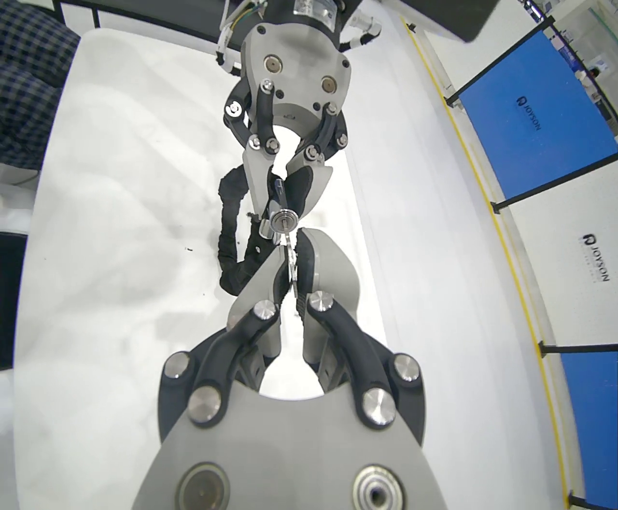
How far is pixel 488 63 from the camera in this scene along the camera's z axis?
2.192 meters

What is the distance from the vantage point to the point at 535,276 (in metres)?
2.160

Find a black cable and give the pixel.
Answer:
(226, 240)

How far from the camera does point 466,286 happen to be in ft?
5.575

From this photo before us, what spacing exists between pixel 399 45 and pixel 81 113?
11.384 feet

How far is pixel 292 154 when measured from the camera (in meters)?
0.531

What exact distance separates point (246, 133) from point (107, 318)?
329mm

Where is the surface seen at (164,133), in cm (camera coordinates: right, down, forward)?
(-24.8, -20.7, 41.9)

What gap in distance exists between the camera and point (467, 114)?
7.971 feet

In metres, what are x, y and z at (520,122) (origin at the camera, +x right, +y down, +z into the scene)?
(2.181, -1.184, 2.027)

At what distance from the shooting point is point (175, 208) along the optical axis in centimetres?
39.0

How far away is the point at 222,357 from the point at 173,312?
33.0 cm

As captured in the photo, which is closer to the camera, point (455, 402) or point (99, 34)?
point (99, 34)

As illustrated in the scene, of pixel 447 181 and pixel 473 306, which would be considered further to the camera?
pixel 447 181

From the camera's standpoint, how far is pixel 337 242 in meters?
0.481

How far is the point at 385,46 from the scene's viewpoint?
2.401 m

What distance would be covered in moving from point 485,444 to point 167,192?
2.192 m

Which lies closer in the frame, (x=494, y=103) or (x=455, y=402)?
(x=455, y=402)
